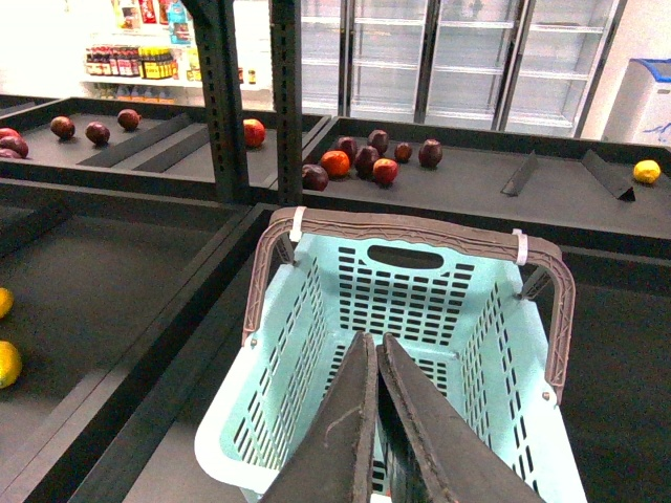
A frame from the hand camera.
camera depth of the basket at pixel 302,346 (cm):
54.3
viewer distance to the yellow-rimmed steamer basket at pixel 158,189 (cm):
not in the image
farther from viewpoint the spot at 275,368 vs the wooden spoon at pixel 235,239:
can't see any wooden spoon
